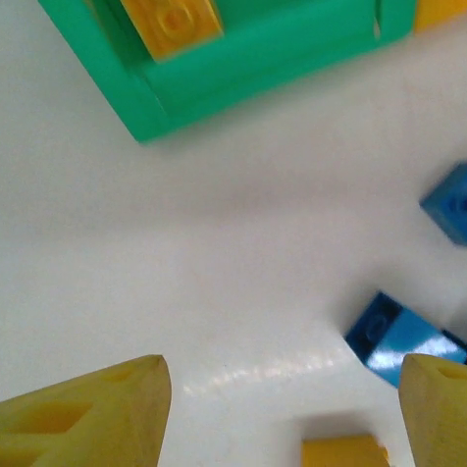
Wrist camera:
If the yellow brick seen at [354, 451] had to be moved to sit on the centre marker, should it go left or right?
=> left
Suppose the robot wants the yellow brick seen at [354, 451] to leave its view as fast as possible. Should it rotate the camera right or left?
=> left
